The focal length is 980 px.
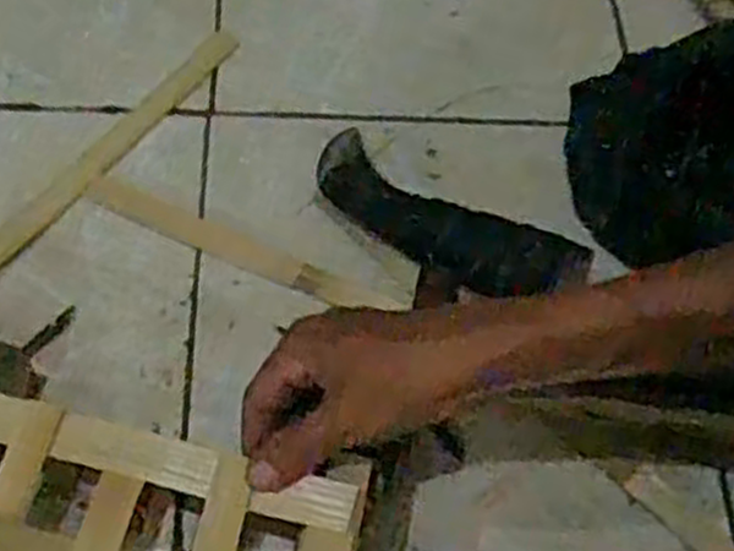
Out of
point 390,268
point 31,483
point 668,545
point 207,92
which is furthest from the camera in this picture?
point 207,92

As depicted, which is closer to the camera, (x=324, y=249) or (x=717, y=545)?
(x=717, y=545)

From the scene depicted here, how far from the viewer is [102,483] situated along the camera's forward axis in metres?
0.468

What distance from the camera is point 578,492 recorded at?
1.805ft

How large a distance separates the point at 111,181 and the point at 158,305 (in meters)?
0.095

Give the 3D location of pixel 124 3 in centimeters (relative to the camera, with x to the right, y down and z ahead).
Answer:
(-18.2, -20.4, 71.7)

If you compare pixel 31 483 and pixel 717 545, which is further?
pixel 717 545

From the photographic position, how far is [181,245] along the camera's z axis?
603 millimetres

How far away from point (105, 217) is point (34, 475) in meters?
0.192

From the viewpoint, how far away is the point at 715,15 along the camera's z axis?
0.744m

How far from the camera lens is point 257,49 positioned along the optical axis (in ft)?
2.291

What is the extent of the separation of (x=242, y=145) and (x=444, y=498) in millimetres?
269

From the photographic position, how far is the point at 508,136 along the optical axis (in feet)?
2.210

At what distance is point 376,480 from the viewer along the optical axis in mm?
512

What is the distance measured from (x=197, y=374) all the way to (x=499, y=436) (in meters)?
0.175

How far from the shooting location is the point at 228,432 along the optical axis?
0.542m

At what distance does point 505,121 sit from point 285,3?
0.622ft

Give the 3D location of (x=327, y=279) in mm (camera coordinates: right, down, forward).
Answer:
(-25, 3, 603)

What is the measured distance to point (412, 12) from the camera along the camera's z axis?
73.2 centimetres

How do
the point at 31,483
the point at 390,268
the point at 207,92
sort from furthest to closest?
the point at 207,92 > the point at 390,268 > the point at 31,483

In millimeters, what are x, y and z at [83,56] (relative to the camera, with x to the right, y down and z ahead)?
(-201, -155, 680)

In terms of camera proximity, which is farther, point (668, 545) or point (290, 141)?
point (290, 141)

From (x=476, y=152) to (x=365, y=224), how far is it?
0.097 m
